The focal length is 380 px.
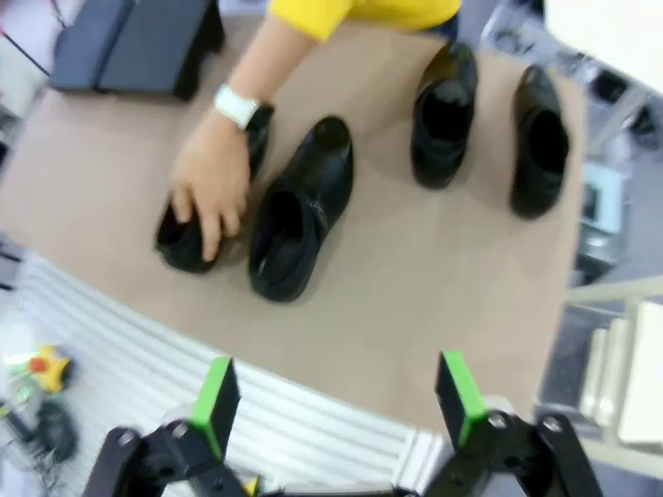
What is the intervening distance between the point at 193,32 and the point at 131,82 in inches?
5.71

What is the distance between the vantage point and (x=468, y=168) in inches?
19.99

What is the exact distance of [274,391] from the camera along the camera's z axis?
23.88 inches

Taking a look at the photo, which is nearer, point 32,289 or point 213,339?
point 213,339

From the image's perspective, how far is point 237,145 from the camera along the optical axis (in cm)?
43.5

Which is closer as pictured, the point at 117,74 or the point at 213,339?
the point at 213,339

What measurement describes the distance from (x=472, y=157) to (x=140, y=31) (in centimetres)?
64.2

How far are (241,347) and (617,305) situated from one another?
140.8cm

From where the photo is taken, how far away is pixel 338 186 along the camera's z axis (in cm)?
49.2

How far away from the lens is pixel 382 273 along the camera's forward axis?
49.1 cm

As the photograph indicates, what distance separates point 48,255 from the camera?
1.929 ft

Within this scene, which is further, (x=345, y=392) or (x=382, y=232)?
(x=382, y=232)

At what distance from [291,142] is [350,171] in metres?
0.11

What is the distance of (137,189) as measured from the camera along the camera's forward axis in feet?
1.91

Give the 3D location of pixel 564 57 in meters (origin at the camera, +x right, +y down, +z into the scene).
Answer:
(1.162, -0.983, 1.442)

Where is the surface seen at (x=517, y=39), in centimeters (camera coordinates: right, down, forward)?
(93.5, -107.8, 151.5)

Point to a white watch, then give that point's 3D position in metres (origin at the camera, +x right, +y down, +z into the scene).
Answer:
(236, 106), at (-0.111, -0.174, 0.409)

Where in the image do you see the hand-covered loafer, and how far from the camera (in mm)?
(183, 240), 447 mm

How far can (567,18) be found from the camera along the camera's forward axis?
1.809ft
